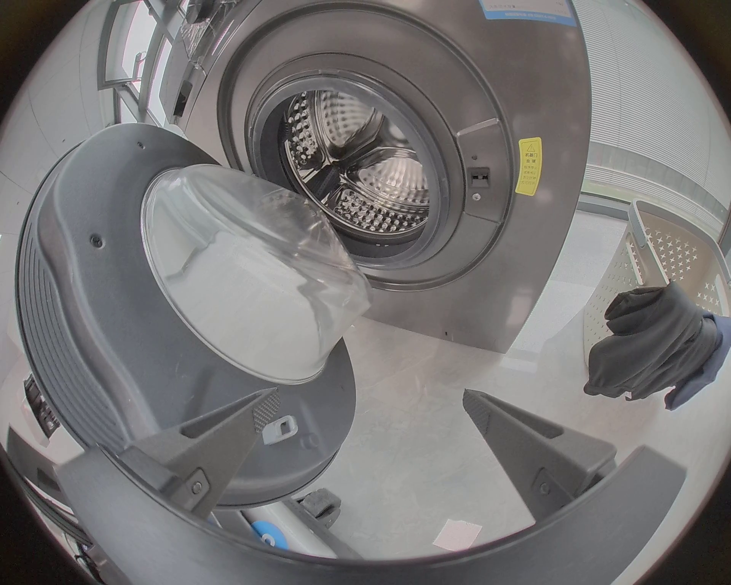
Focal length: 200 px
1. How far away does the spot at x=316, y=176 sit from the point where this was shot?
19.9 inches, roughly.
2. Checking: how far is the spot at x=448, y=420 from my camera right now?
That's 16.6 inches.
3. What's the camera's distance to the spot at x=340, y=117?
It's 16.7 inches away.
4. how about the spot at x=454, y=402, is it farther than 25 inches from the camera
no
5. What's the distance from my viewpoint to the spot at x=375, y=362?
The spot at x=375, y=362 sits about 23.4 inches away.
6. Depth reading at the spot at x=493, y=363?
It's about 17.8 inches away.
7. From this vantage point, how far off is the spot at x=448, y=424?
That's 16.3 inches.
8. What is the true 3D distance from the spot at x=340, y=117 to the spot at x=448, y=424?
It's about 33.2 inches.
